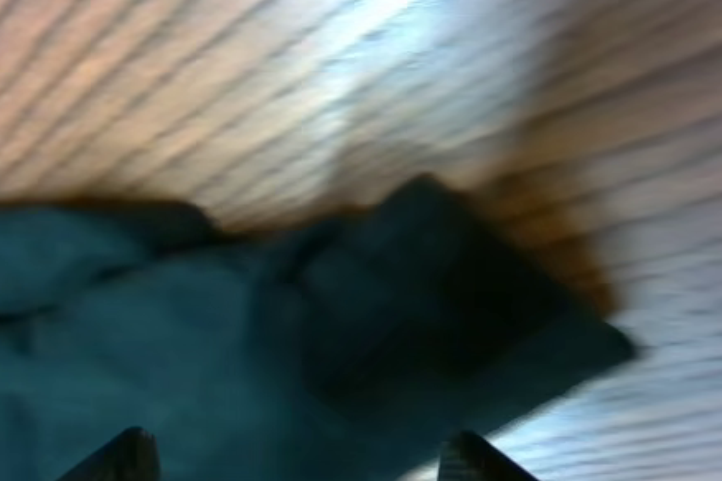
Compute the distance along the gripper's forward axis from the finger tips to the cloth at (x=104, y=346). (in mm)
71 millimetres
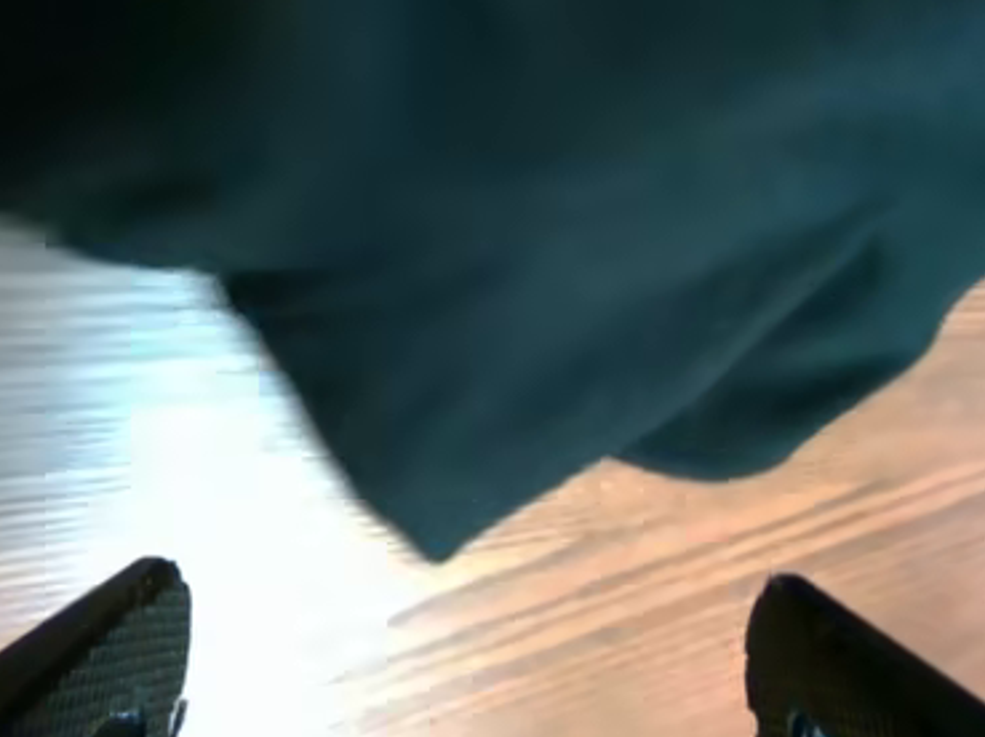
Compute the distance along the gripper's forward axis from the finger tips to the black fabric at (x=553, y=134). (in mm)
91 millimetres
